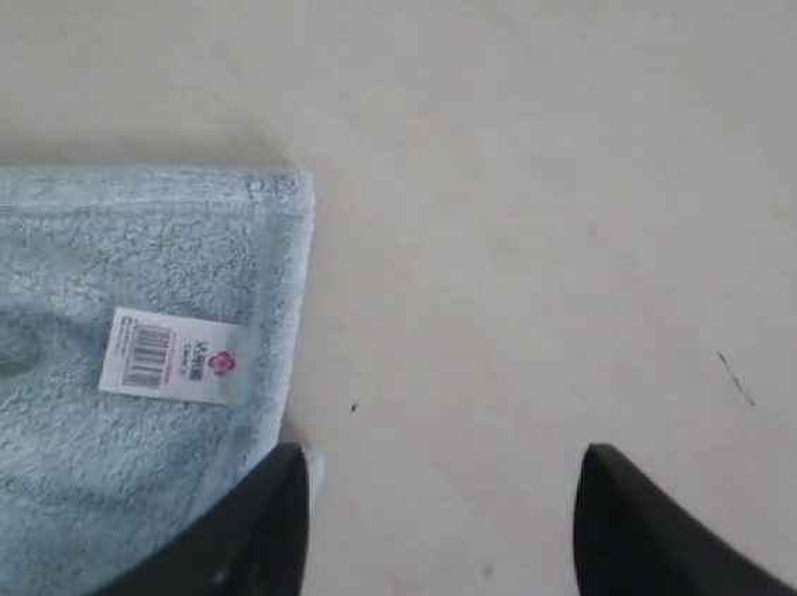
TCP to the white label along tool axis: 14.2 cm.
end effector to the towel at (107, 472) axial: 11.9 cm.
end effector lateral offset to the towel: Left 12.3 cm.
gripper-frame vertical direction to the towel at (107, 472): Down.
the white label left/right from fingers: Left 10.7 cm.
